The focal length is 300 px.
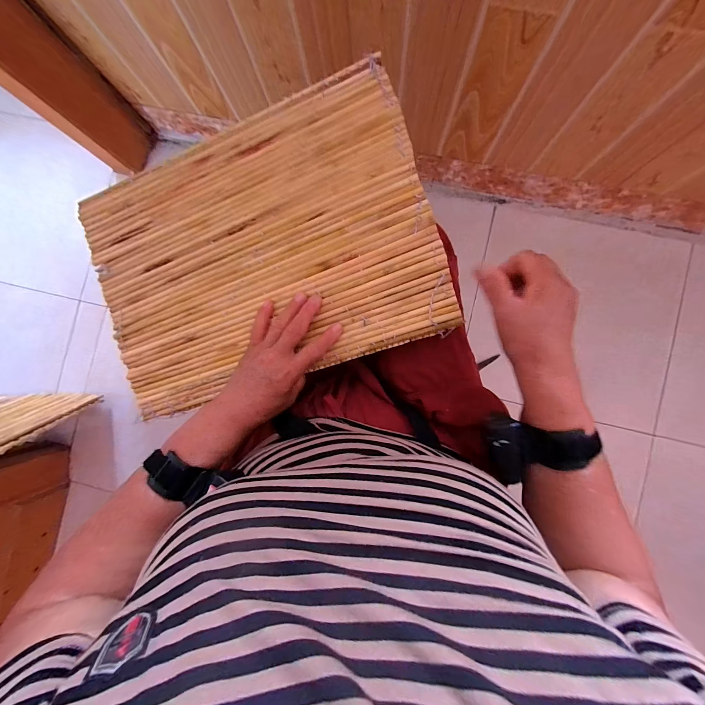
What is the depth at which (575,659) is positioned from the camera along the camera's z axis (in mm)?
146

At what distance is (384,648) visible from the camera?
146 mm

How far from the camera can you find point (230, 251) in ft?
1.251

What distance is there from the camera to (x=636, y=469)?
0.735m

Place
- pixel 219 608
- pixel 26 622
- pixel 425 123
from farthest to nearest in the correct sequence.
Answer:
pixel 425 123, pixel 26 622, pixel 219 608

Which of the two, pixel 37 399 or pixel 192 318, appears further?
pixel 37 399

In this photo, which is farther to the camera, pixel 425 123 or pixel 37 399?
pixel 37 399

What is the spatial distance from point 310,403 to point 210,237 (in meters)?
0.247

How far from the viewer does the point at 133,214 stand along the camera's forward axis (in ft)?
1.306

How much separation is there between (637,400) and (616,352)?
0.406 ft

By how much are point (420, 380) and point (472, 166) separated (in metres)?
0.602

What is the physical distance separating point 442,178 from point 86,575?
3.048 feet

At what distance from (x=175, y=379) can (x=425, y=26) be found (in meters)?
0.629

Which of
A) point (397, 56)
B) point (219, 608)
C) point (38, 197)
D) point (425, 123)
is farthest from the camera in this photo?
point (38, 197)

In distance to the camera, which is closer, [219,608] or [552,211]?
[219,608]

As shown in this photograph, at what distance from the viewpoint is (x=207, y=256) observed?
0.385 meters

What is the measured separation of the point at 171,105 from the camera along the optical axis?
721 millimetres

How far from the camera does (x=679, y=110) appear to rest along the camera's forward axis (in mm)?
487

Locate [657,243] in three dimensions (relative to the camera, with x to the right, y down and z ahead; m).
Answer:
(0.754, -0.270, 0.743)

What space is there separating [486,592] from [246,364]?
29.1cm

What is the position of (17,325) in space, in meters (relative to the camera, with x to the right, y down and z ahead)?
(-0.985, -0.081, 0.884)

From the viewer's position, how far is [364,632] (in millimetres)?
151

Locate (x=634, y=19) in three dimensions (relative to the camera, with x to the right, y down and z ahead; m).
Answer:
(0.368, -0.434, 0.392)
